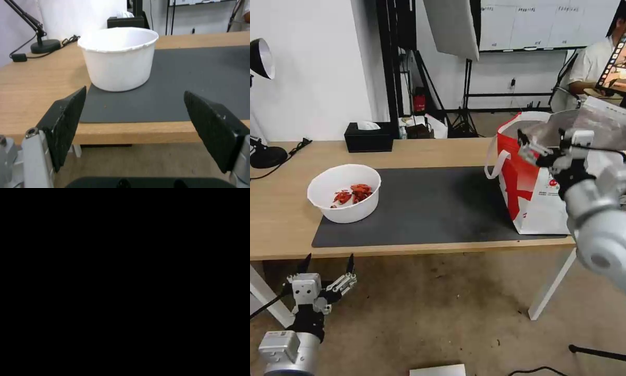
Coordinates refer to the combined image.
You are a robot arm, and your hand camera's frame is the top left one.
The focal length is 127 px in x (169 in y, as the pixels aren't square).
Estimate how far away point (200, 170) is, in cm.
100.8
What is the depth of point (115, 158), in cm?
111.8
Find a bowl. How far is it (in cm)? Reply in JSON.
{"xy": [118, 58], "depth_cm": 29.1}
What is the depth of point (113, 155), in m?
1.14
